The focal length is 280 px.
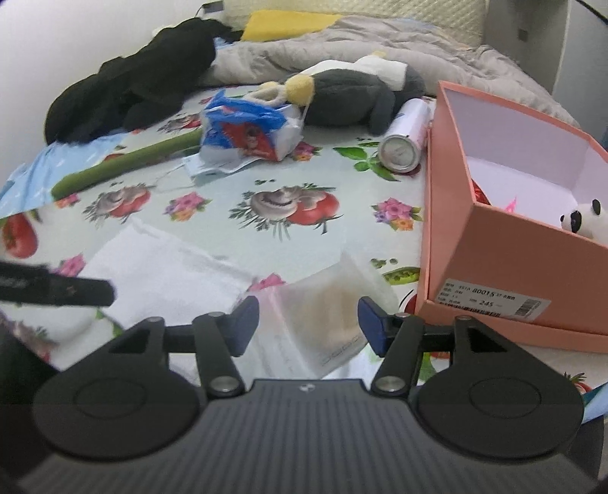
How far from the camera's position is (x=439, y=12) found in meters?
1.270

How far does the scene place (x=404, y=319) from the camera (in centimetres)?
9.2

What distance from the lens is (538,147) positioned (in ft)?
1.109

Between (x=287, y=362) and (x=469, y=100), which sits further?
(x=469, y=100)

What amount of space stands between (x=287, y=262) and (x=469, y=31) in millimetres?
2073

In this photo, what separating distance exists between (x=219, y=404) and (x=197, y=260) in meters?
0.232

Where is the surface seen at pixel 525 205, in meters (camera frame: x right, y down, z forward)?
(0.311, -0.042, 0.316)

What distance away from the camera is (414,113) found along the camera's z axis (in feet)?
1.303

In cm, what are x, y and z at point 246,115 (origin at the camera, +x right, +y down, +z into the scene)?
(-8.2, -15.7, 34.2)

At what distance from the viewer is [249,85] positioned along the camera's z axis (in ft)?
2.184

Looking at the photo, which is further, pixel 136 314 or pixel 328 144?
pixel 328 144

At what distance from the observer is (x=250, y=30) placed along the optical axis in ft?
4.532

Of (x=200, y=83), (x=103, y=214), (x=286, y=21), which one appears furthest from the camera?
(x=286, y=21)

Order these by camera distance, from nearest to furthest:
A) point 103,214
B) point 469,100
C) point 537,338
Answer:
point 537,338 → point 103,214 → point 469,100

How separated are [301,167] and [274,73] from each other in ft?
1.426

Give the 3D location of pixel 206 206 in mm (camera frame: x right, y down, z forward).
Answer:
(-123, -33, 322)

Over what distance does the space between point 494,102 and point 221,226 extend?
1.414 feet

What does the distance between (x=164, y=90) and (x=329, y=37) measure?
71.3 centimetres

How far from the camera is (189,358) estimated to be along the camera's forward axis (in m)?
0.179

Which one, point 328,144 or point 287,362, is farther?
point 328,144

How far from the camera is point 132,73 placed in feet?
1.571

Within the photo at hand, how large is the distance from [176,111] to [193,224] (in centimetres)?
41.7

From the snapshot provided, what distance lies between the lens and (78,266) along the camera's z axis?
250mm
